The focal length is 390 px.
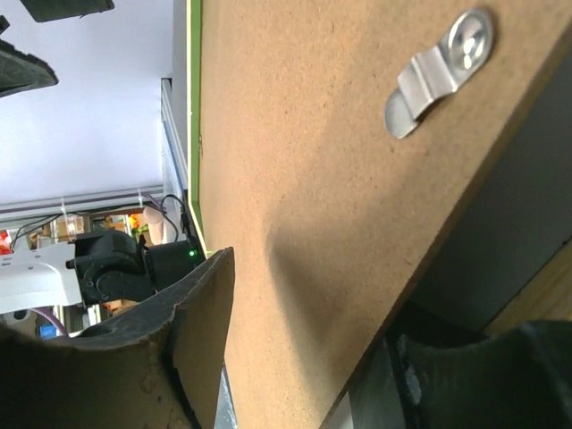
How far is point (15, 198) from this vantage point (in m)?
0.742

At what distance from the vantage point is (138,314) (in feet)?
0.286

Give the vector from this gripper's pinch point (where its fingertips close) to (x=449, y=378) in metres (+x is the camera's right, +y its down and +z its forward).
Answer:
(0.024, 0.005, -0.097)

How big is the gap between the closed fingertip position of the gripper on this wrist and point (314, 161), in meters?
0.048

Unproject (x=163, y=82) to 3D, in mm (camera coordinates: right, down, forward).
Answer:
(-200, -215, 630)

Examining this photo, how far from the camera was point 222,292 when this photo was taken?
0.129 meters

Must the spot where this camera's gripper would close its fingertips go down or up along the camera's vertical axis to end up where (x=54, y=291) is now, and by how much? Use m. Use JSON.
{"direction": "down", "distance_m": 0.069}

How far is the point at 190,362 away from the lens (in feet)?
0.295

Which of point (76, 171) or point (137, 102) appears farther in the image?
point (76, 171)

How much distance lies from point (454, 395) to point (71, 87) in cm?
67.6

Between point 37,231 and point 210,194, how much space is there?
23.71 inches

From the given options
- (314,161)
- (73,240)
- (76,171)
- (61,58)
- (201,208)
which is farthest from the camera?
(76,171)

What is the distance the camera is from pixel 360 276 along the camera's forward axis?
95 mm

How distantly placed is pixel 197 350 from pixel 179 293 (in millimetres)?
15

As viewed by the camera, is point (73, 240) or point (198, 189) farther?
point (73, 240)

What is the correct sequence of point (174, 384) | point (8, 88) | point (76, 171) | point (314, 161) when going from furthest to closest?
point (76, 171) > point (8, 88) > point (314, 161) > point (174, 384)

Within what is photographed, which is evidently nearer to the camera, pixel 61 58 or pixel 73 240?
pixel 73 240

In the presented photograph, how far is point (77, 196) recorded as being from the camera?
793 millimetres

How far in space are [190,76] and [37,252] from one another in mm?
281

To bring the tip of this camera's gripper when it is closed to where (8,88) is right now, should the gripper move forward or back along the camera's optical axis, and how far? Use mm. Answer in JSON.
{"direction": "forward", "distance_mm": 112}

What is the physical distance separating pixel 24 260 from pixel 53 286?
0.044m

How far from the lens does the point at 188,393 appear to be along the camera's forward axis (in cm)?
8.8

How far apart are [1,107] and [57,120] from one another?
0.075 metres

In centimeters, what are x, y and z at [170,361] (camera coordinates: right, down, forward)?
(-2.3, 2.9, 7.5)

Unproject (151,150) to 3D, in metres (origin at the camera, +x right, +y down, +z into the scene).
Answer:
(-0.264, -0.126, 0.761)

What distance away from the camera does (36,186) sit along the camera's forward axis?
73.5 cm

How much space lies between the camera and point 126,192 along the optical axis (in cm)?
82.4
